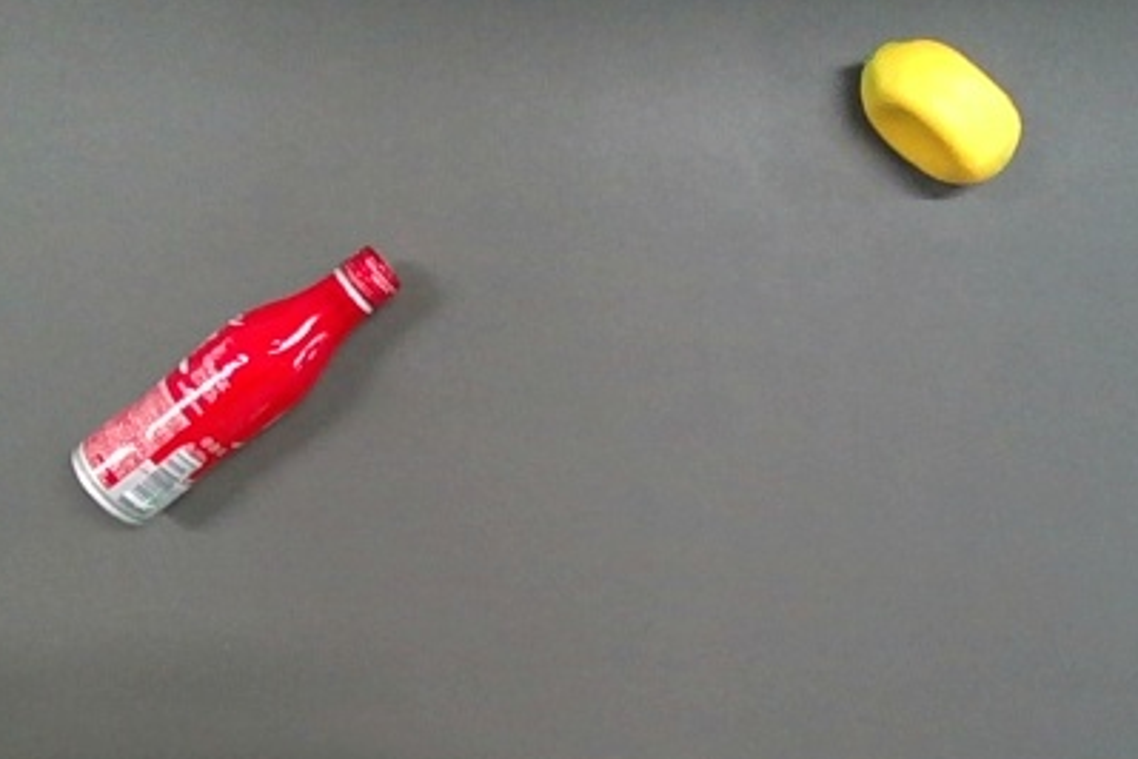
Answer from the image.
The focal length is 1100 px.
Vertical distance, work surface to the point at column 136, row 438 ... 1.6 inches.
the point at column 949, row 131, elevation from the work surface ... 1.9 inches.
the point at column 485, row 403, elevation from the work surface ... 0.0 inches.
